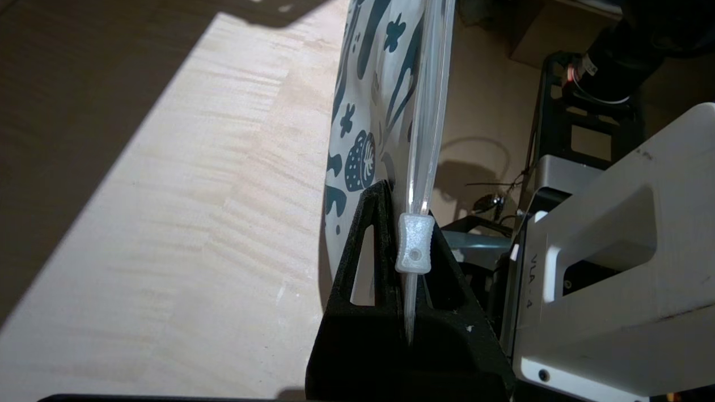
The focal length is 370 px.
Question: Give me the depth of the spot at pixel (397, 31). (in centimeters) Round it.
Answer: 13

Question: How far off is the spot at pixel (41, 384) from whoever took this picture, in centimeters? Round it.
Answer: 19

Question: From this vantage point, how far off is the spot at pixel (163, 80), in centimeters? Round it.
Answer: 28

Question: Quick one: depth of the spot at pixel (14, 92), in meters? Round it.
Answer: 0.25

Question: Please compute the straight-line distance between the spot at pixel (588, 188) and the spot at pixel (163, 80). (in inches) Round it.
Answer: 15

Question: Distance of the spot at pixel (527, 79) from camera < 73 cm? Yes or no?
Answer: no

